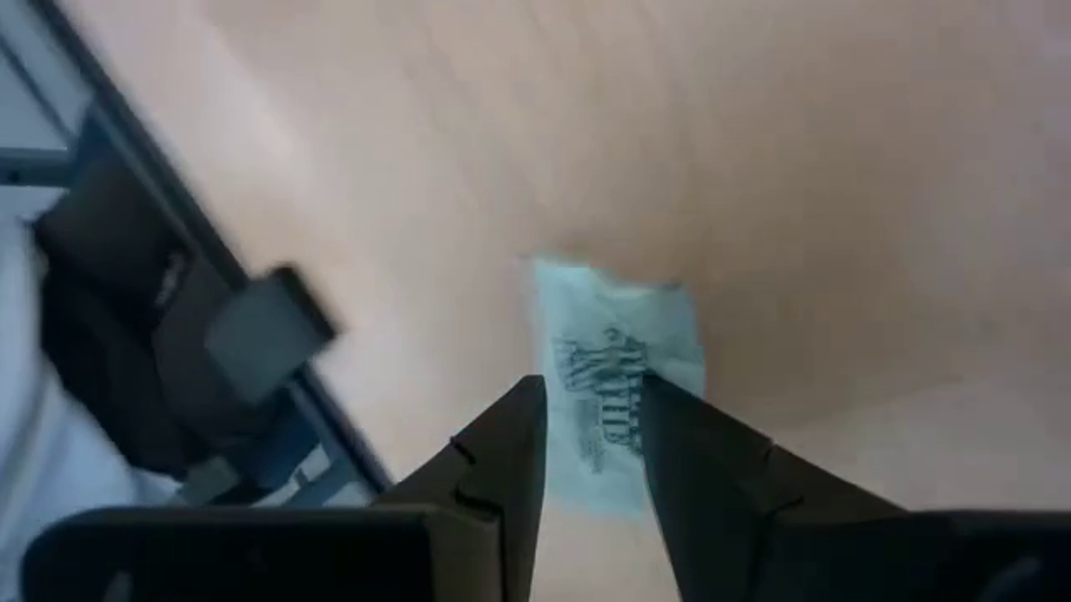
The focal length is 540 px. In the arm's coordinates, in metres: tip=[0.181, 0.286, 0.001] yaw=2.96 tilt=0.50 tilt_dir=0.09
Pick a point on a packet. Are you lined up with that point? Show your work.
Packet: at (611, 335)
Spot straight below the gripper: (600, 382)
Offset right in the image ≈ 0.001 m
Offset up in the image ≈ 0.011 m
Image right, in the arm's axes = (cos(yaw), sin(yaw)) = (cos(2.96), sin(2.96)) = (-0.984, 0.181)
Image up, in the arm's axes = (-sin(yaw), cos(yaw)) = (-0.181, -0.984)
Move = offset right × image right + offset up × image up = 0.001 × (-0.984, 0.181) + 0.011 × (-0.181, -0.984) = (-0.003, -0.011) m
Goal = tip + move = (0.181, 0.286) + (-0.003, -0.011) = (0.178, 0.275) m
Length of the move = √((-0.003)² + (-0.011)²) = 0.011 m
Lined up (within 0.02 m)? 0.011 < 0.02, so yes
